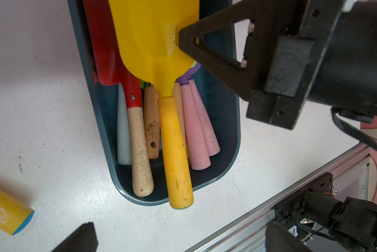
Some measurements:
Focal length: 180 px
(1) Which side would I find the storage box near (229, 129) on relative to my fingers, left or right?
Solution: The answer is right.
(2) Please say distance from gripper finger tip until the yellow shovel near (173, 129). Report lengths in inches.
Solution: Around 3.5in to the yellow shovel near (173, 129).
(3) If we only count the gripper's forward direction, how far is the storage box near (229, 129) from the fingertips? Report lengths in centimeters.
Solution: 15.6cm along the approach axis.
